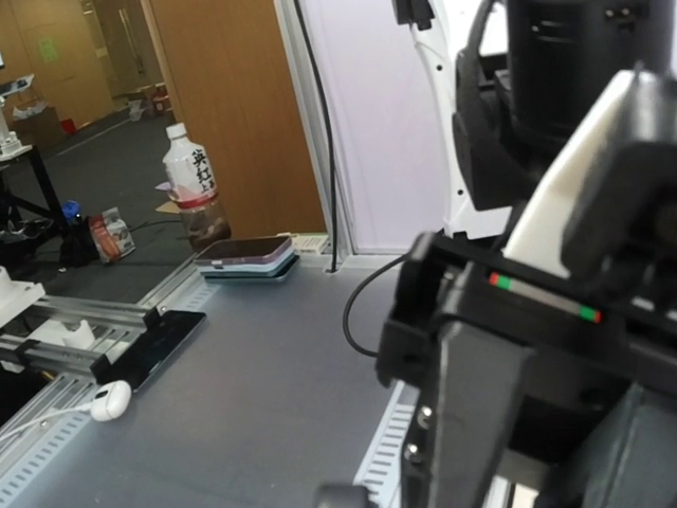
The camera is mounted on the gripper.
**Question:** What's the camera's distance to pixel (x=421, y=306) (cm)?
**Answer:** Pixel (x=421, y=306) sits about 15.0 cm away.

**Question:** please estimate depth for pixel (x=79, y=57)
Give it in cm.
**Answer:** Roughly 588.2 cm.

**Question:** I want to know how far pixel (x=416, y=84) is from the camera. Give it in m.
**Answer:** Roughly 0.667 m.

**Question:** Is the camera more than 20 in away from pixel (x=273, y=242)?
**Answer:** yes

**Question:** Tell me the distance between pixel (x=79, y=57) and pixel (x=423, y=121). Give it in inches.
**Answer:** It's about 254.0 in.

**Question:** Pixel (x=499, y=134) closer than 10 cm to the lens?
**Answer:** no

